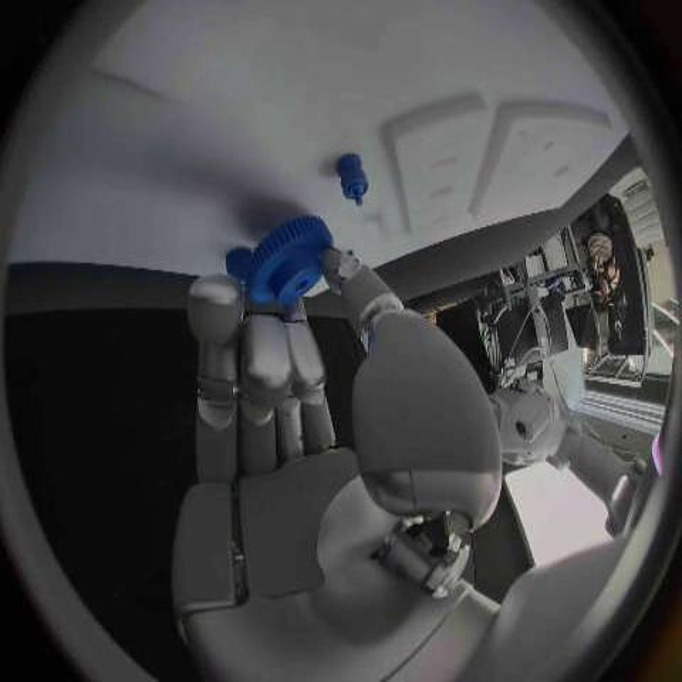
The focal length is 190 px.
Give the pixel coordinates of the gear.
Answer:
(290, 260)

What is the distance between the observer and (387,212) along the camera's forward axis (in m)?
0.13

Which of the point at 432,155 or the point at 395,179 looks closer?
the point at 432,155

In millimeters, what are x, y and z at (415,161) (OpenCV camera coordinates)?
(43, -77, 81)

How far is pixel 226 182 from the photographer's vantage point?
0.07m

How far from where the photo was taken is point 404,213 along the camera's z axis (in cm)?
13.8

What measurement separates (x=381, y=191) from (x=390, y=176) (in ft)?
0.04

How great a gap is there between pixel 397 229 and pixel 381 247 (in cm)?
3.1

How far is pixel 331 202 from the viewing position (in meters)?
0.11

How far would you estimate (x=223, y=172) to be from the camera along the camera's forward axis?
67mm

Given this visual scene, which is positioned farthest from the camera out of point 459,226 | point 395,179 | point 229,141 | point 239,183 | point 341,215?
point 459,226

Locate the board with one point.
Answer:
[215, 112]

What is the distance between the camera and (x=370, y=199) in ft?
0.38

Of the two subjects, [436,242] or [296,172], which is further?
[436,242]

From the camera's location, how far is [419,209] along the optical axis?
0.418 feet

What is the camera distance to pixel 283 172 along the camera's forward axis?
8.0cm

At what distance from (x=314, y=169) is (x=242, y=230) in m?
0.06

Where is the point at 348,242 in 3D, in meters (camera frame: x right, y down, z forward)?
(0.012, -0.071, 0.166)

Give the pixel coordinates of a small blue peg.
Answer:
[351, 176]

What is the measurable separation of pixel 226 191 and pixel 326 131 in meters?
0.05
